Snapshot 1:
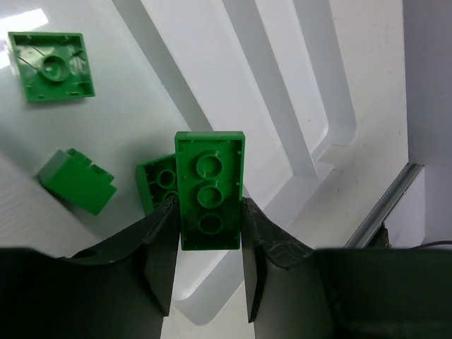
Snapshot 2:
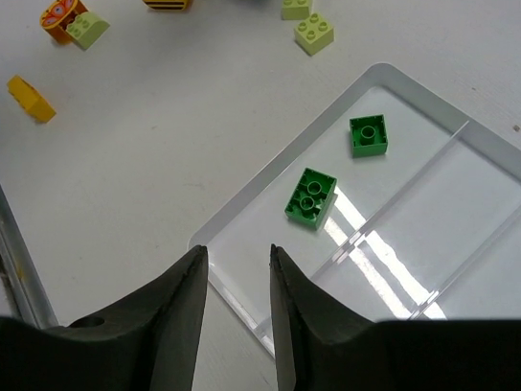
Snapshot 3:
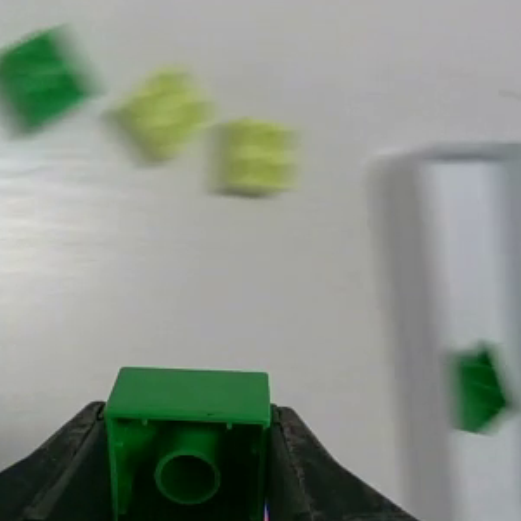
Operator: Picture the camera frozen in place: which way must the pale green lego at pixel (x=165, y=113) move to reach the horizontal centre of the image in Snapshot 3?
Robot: right
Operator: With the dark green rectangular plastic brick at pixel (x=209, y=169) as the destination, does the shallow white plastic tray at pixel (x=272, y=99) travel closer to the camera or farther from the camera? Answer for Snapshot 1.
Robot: closer
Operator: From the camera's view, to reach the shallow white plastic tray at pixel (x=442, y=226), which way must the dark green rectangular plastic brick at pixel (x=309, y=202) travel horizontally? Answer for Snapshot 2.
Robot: right
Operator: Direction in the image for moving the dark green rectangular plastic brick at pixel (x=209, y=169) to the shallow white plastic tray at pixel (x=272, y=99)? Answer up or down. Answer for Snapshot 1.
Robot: up
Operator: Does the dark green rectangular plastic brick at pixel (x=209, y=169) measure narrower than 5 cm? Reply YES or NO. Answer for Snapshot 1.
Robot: YES
